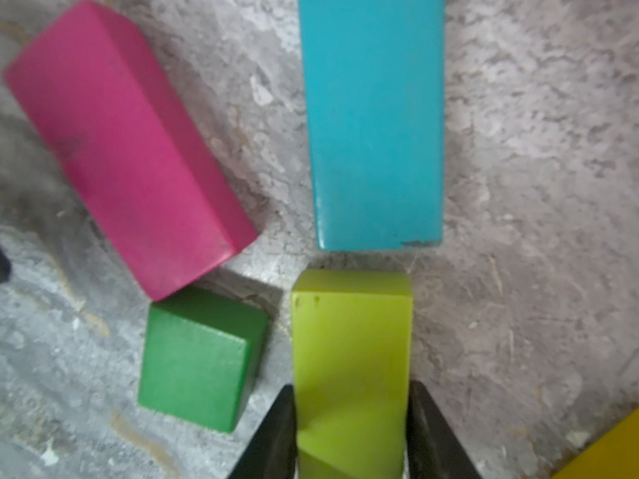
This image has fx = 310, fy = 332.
Operator: How far ahead of the fingertips is the teal block at (375, 94), measured along the gripper's pointing direction?
Robot: 0.7 centimeters
Operator: What translation, sideways and vertical only, points the jaws at the matte lime block at (351, 331)?
Robot: left 0.2 centimeters, then up 3.3 centimeters
Operator: How far does the green cube lie from the point of view of this shot?
Robot: 8.4 centimeters
Operator: Which horizontal and vertical shift centers the end effector on the green cube?
Robot: left 4.3 centimeters, then up 1.9 centimeters
Operator: Please tell me if, in the camera image, the end effector must shift up or down to be aimed at the teal block at (375, 94).
Robot: up
